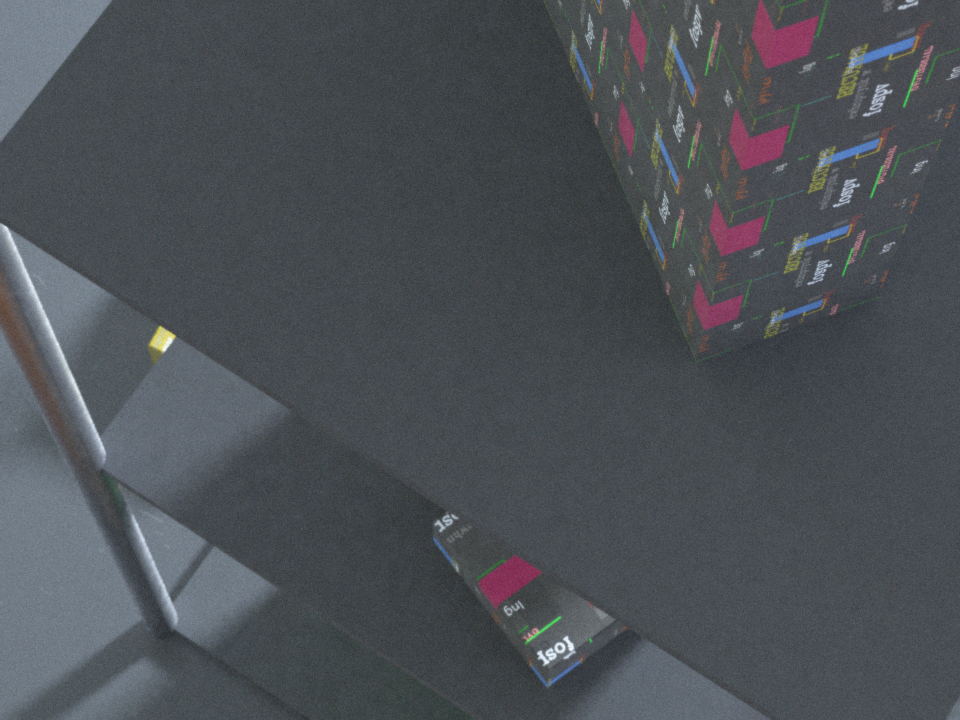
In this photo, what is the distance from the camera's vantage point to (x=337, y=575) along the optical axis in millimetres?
1017

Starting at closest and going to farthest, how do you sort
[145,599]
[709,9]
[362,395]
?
[709,9]
[362,395]
[145,599]

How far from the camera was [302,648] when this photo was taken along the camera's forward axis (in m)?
1.276

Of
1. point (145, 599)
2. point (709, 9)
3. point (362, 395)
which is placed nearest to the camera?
point (709, 9)

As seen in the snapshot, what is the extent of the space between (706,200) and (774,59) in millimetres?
106

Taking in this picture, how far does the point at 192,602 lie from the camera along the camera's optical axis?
50.51 inches

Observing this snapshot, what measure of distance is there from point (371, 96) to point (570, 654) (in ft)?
0.879

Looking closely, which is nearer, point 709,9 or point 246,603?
point 709,9

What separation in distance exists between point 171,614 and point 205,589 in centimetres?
3.0

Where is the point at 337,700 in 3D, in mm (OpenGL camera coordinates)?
(-66, -158, -1268)

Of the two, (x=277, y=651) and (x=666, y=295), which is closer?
(x=666, y=295)

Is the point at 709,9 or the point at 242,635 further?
the point at 242,635

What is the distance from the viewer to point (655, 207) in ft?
2.450

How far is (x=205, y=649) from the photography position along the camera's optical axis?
127.6cm

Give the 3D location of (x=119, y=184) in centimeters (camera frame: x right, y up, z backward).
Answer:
(-10.3, 5.0, -78.4)

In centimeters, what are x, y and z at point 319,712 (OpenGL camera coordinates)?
(-7.4, -16.3, -126.6)

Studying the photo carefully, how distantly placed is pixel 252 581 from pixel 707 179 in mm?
652

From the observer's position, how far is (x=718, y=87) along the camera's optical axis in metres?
0.629

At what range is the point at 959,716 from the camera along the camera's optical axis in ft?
4.179

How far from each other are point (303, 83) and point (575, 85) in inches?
3.11

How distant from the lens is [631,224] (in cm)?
78.0

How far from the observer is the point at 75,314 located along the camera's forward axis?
1337mm

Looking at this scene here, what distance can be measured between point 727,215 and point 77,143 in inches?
8.52
